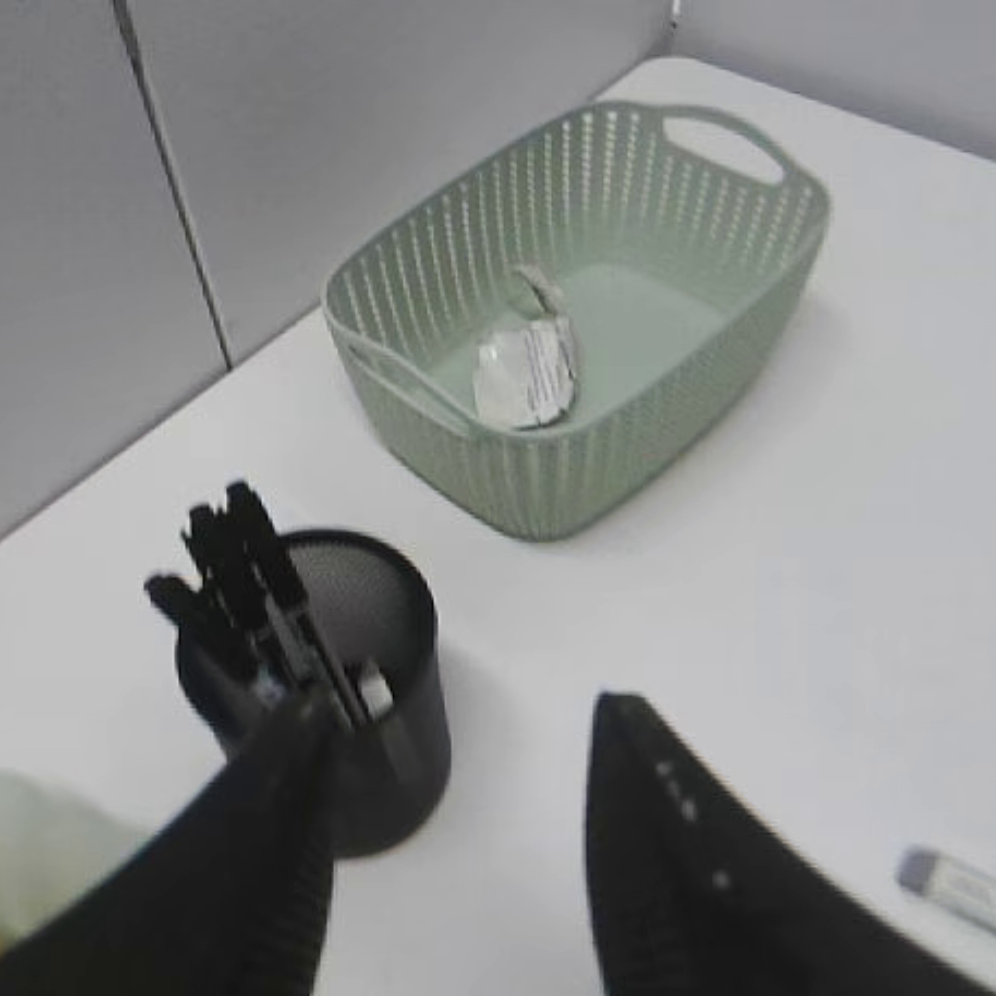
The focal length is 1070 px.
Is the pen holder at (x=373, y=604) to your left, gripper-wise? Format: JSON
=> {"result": true}
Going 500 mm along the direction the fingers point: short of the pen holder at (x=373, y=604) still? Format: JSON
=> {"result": false}
